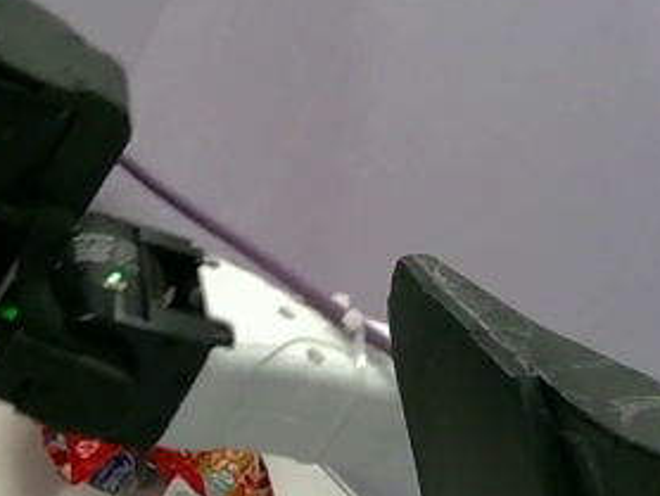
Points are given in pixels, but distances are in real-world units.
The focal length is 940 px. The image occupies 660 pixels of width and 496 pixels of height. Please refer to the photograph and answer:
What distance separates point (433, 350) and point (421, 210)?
82.4cm

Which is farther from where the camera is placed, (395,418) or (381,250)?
(381,250)

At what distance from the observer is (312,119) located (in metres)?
1.003

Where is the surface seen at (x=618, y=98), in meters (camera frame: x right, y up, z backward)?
(0.242, 0.129, -0.831)

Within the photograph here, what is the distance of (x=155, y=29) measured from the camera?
3.624ft

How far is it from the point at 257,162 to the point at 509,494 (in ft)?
3.158

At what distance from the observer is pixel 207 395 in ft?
1.128

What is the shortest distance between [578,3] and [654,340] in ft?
0.968

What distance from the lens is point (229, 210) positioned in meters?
1.081

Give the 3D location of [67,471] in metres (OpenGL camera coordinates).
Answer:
(-0.205, -0.174, -0.721)

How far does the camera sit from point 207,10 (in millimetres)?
1060

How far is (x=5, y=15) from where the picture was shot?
0.279m

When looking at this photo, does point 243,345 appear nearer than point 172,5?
Yes

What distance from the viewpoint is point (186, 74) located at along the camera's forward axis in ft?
3.578

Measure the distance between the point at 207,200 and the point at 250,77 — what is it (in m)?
0.157

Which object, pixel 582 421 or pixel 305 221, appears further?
pixel 305 221

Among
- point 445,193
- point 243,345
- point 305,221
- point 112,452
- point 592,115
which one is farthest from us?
point 305,221

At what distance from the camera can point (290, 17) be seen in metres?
1.002

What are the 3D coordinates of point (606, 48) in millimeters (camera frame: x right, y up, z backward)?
(233, 172, -830)

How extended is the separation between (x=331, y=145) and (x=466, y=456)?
888 millimetres

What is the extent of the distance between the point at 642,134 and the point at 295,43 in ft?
1.202

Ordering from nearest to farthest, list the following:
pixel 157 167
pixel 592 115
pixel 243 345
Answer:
pixel 243 345
pixel 592 115
pixel 157 167

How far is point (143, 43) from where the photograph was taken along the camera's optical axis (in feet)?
3.629
